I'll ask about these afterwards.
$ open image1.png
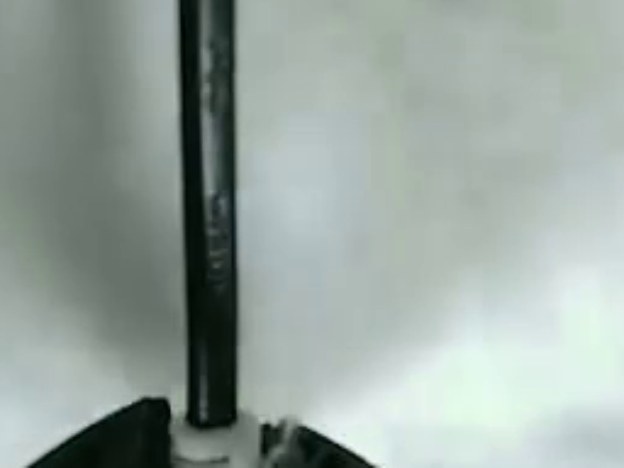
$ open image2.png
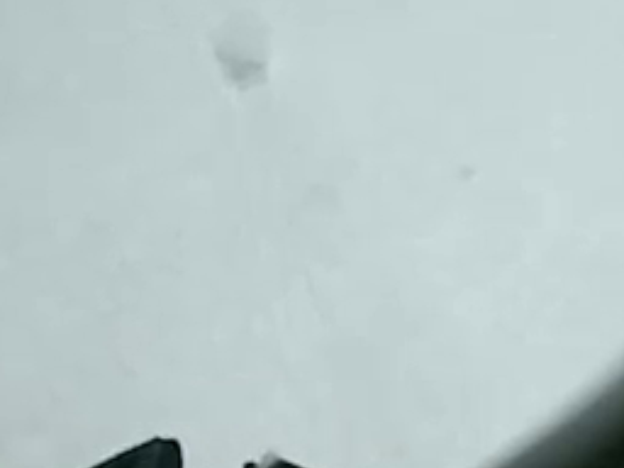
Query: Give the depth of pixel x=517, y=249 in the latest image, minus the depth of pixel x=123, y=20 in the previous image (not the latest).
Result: 20.7 centimeters
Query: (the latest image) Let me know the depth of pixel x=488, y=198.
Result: 33.3 centimeters
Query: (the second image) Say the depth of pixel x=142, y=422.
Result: 29.0 centimeters
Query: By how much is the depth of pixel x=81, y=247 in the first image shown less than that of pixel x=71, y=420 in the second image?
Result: 17.0 centimeters
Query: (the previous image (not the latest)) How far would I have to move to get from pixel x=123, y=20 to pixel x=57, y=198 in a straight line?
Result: 2.0 centimeters
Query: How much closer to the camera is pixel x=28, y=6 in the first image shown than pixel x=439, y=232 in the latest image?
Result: 21.4 centimeters
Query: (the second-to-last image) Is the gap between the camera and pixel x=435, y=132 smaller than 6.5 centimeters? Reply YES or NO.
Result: NO
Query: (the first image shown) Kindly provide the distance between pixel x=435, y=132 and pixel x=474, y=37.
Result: 1.1 centimeters
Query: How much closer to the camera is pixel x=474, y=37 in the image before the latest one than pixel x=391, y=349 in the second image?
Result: 18.1 centimeters
